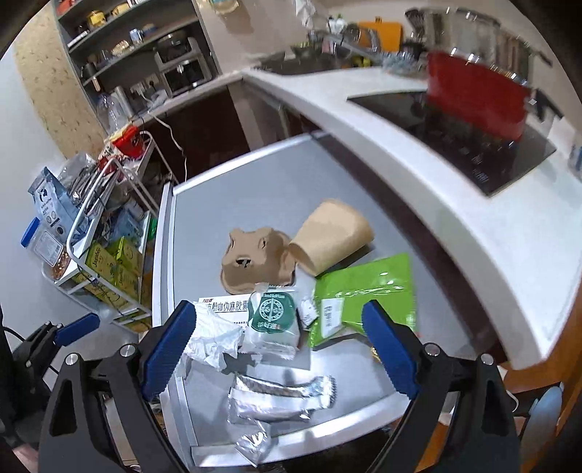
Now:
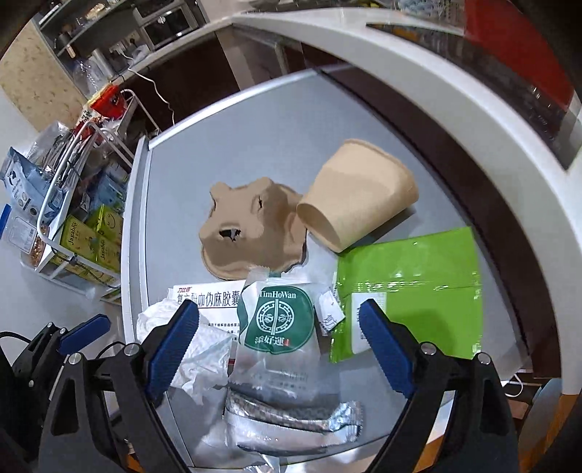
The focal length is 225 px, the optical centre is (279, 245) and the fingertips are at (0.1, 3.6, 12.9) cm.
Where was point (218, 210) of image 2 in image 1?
[234, 246]
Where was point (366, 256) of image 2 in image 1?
[334, 277]
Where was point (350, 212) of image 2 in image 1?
[321, 248]
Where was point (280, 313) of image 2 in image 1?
[274, 307]
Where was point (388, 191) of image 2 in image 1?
[349, 234]
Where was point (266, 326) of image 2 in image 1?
[265, 315]
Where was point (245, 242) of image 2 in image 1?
[253, 268]
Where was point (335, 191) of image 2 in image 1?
[314, 235]
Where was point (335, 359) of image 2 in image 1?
[311, 345]
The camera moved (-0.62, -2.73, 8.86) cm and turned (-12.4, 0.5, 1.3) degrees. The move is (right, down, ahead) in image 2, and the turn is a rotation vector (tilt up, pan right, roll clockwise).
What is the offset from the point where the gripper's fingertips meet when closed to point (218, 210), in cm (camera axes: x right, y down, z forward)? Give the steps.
In image 1: (234, 246)
Lens distortion: too large to triangulate
Depth by eye ≈ 18.4 cm
Right of the camera ≈ -5.3 cm
Down from the camera ≈ -3.0 cm
Offset = (right, down, depth) − fingertips = (-5.3, -3.0, 18.4) − (0.1, 3.6, 12.9) = (-5.4, -6.6, 5.5) cm
If I closed now, would that point be between the fingertips? no
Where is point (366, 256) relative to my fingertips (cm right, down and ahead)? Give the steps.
In image 1: (334, 277)
Lens distortion: too large to triangulate
Depth by eye ≈ 15.9 cm
Right of the camera ≈ 6.5 cm
Down from the camera ≈ 0.9 cm
Offset = (right, down, depth) − fingertips = (6.5, 0.9, 15.9) − (0.1, 3.6, 12.9) = (6.4, -2.7, 3.0) cm
If I closed now, would that point be between the fingertips? no
